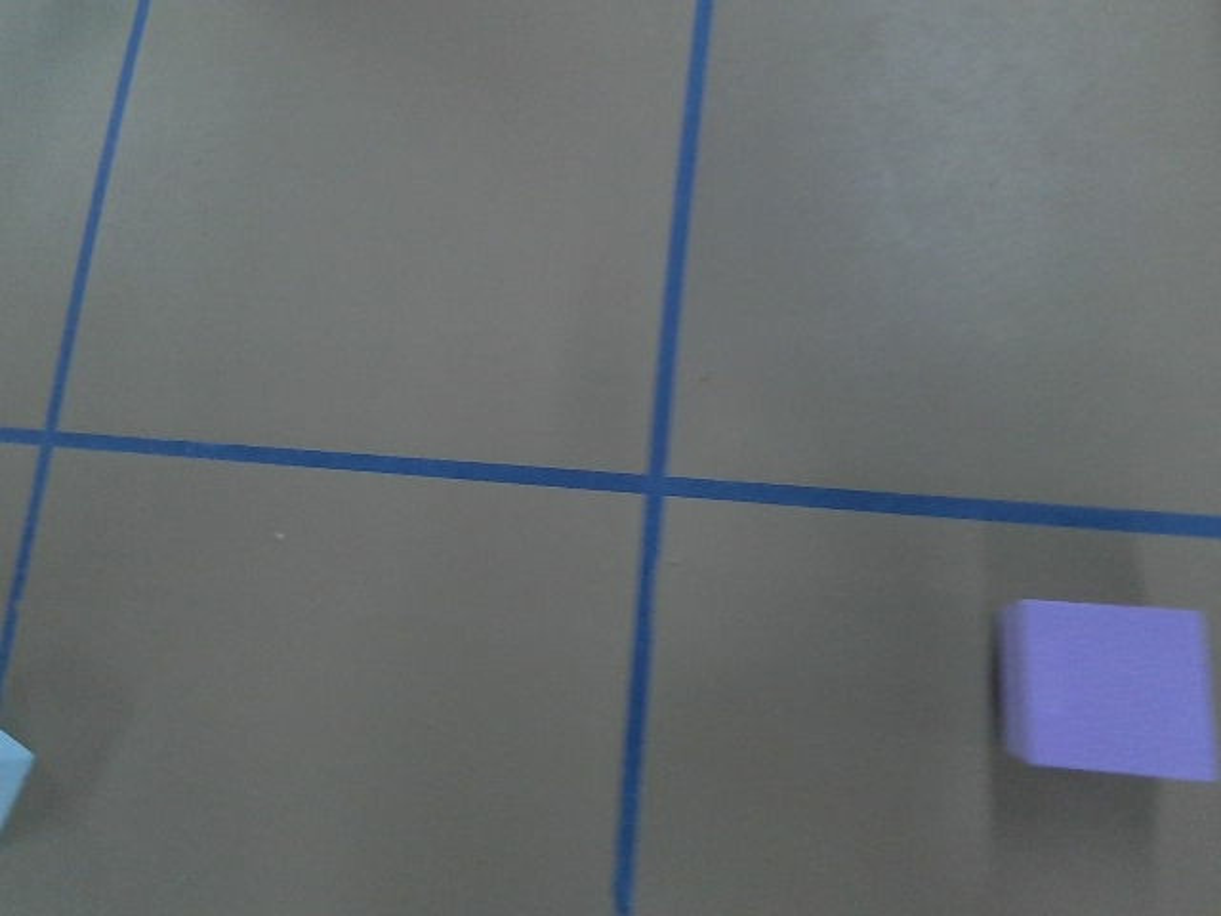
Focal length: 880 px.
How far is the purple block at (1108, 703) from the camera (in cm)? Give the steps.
Physical size ~ 6.1 cm
Edges: (1104, 770), (1115, 604)
Apparent size = sqrt((1115 - 1104)**2 + (770 - 604)**2) = 166 px
Distance = focal length * physical size / apparent size = 880 * 6.1 / 166 = 32.3 cm
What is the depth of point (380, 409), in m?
0.498
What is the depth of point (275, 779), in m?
0.469
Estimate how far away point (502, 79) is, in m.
0.522
